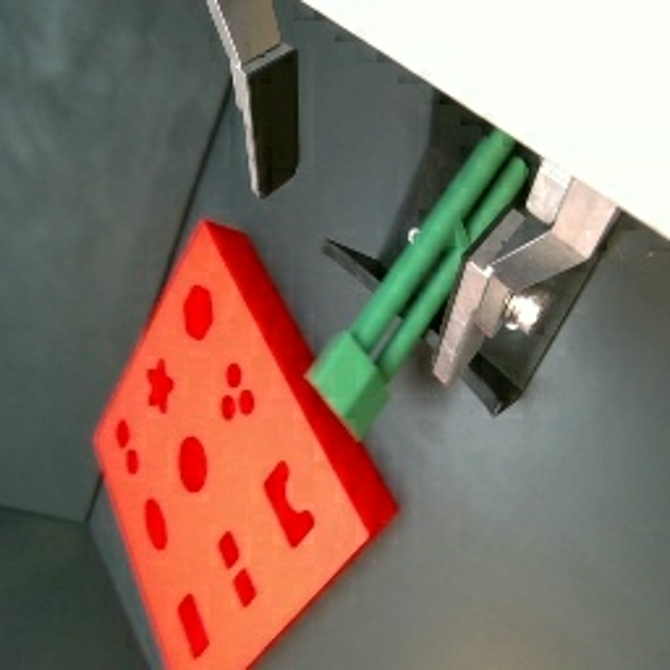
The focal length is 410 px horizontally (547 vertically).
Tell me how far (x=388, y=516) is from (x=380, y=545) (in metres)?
0.033

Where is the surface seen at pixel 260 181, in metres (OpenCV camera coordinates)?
(-0.027, -0.048, 0.166)

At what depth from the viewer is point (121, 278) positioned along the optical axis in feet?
1.409

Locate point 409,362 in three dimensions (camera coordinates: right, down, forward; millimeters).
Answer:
(59, 13, 294)

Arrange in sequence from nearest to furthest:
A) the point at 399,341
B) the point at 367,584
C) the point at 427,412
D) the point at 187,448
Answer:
the point at 399,341 < the point at 427,412 < the point at 367,584 < the point at 187,448

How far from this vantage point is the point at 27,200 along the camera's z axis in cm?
39.0

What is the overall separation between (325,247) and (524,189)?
0.122 m

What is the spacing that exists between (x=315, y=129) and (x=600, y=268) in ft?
0.731

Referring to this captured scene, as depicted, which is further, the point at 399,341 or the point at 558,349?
the point at 558,349

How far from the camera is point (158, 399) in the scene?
14.98 inches

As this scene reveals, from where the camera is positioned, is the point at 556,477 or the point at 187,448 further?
the point at 187,448

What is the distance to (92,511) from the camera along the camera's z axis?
1.699 feet

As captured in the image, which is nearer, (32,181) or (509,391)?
(509,391)

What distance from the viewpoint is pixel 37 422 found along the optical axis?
1.529ft

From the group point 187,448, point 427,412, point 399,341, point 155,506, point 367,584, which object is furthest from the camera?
point 155,506

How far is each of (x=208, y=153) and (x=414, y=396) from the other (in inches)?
10.91

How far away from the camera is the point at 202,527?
33.5 cm

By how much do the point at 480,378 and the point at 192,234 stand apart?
12.55 inches

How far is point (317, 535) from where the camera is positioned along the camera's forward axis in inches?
10.79

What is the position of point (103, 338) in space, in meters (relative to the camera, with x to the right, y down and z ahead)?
(-0.246, 0.001, 0.447)

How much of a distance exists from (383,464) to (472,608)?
9.1cm

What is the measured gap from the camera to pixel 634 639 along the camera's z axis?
0.222m

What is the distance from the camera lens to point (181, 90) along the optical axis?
0.382 metres
